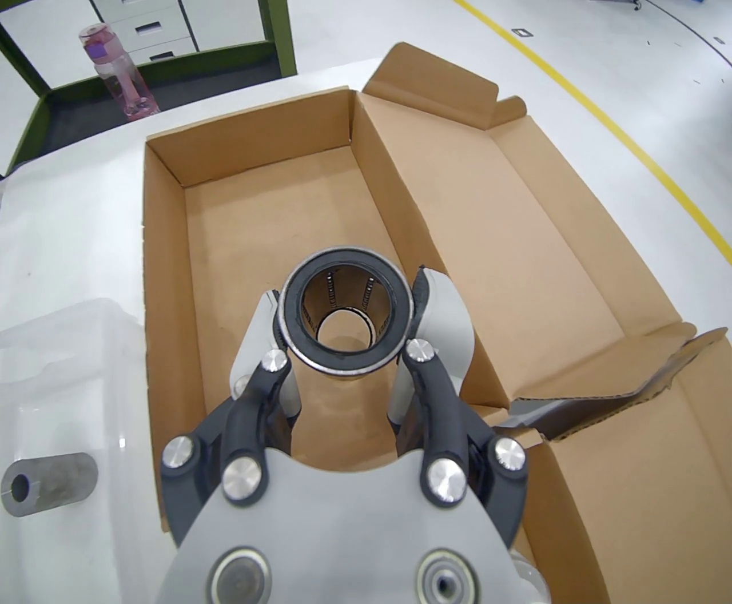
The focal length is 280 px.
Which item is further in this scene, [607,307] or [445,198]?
[607,307]

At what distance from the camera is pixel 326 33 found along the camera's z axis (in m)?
1.613

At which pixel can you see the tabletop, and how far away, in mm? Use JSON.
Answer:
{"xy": [69, 229], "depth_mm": 298}

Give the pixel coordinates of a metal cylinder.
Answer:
[50, 483]

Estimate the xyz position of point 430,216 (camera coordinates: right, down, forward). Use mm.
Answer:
(56, -57, 211)

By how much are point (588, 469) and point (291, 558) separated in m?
0.188

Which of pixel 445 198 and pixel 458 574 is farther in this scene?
pixel 445 198

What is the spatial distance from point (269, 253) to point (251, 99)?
0.255 metres

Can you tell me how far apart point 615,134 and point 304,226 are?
1823 mm

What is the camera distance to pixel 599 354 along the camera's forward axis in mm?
214

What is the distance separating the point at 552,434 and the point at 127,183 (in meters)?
0.480

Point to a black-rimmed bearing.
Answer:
[342,361]

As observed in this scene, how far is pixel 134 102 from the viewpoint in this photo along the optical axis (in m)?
0.580

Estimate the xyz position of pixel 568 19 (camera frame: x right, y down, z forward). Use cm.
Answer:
(155.7, -199.3, 177.2)

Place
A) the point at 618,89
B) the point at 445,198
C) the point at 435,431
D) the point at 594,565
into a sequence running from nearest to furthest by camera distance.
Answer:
the point at 435,431, the point at 594,565, the point at 445,198, the point at 618,89

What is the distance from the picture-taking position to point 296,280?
0.370 feet

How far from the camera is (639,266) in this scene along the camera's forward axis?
10.63 inches

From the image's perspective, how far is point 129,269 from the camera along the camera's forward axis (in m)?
0.277

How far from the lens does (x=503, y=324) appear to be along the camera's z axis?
0.183 metres

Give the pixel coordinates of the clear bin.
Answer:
(69, 353)

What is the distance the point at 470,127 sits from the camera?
34.2 cm
